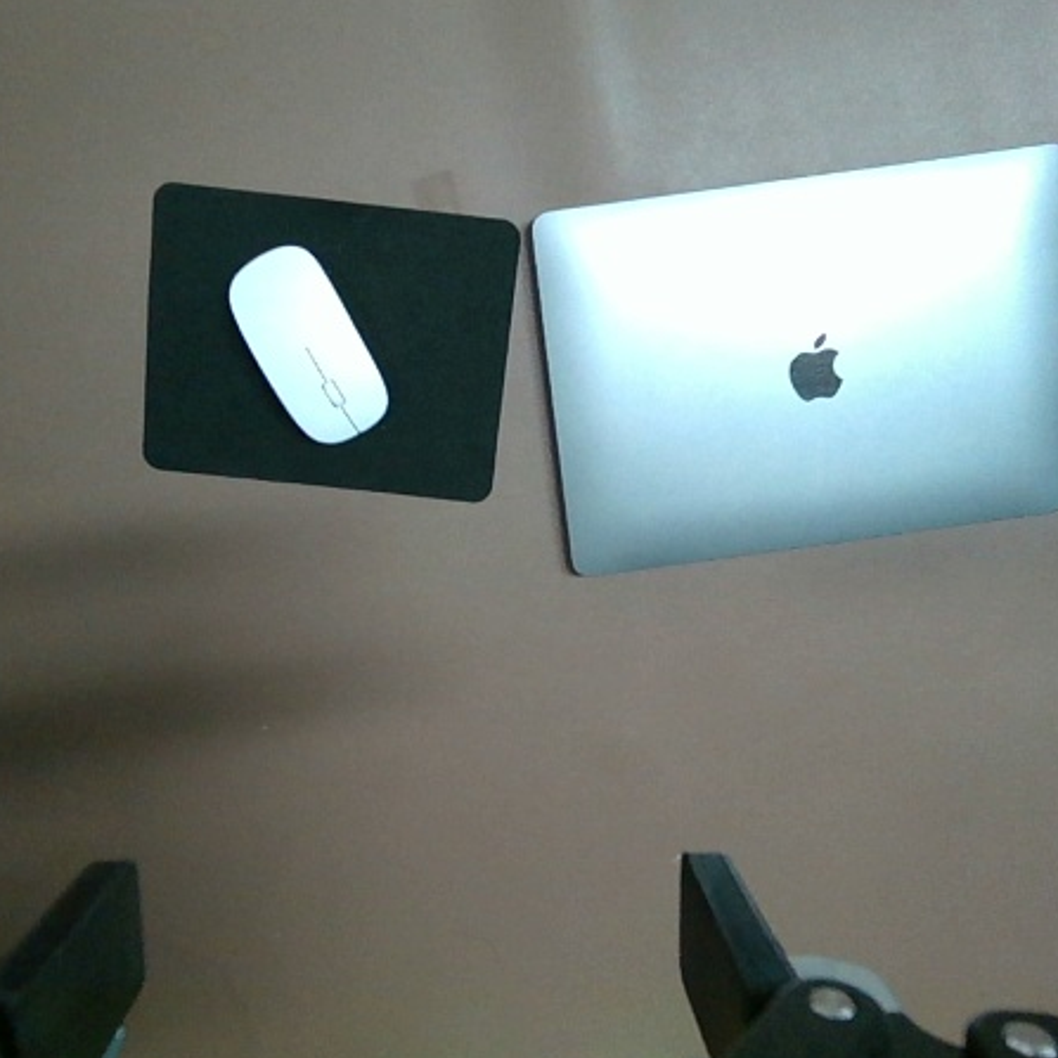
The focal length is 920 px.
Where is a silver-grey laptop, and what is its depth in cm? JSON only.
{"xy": [810, 360], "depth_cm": 52.7}
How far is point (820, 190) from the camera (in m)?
0.51
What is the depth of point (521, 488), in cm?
54.5
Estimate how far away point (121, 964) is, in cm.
14.3
